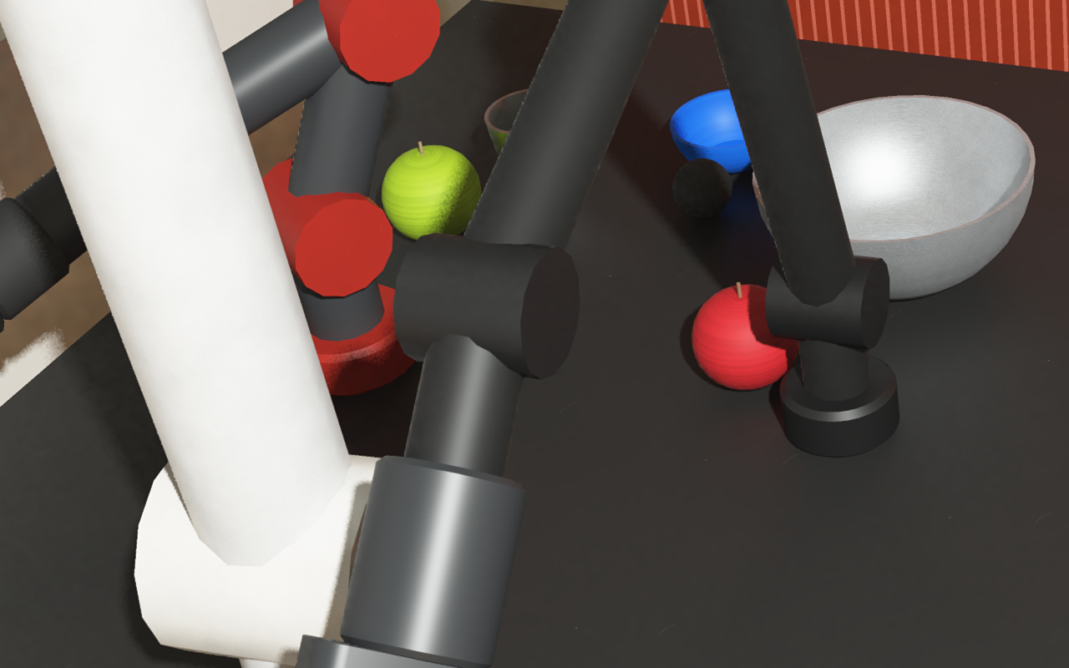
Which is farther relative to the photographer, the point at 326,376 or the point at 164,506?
the point at 326,376

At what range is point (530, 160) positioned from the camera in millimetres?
897

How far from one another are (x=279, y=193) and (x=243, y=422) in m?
0.483

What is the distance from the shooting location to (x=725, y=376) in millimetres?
1349

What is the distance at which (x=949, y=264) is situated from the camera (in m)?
1.362

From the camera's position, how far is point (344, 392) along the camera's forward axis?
1439 millimetres

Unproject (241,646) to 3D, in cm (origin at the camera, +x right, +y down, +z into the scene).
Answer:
(-13.9, 14.8, 101.6)

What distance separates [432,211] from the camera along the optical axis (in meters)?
1.545

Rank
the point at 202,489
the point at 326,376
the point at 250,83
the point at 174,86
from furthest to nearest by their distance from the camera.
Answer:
the point at 326,376 → the point at 250,83 → the point at 202,489 → the point at 174,86

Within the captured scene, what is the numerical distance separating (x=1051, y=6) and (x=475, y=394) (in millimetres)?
1092

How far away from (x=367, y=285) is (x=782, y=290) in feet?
0.971

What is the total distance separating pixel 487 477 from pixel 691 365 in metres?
0.572

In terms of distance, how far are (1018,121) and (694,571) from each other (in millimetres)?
525

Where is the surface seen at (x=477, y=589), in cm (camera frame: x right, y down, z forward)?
(-2.3, 10.1, 84.6)

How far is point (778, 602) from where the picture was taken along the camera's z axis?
3.969 ft

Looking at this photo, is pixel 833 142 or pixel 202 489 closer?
pixel 202 489

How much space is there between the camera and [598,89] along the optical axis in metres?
0.918

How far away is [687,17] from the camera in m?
2.016

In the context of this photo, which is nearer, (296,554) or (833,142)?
(296,554)

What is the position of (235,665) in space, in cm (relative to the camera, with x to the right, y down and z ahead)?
(-17.3, 19.3, 124.3)

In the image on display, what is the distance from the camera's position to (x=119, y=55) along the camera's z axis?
82.8cm

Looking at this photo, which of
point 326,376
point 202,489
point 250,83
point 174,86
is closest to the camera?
point 174,86

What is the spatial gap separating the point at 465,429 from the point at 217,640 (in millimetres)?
228
